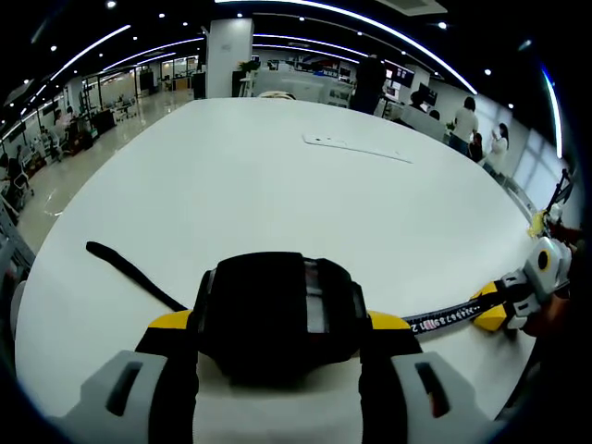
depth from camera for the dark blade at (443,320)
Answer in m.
0.127 metres
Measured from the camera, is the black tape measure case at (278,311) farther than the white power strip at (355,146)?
no
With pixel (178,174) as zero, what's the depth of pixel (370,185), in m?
0.040 metres
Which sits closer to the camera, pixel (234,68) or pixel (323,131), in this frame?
pixel (323,131)
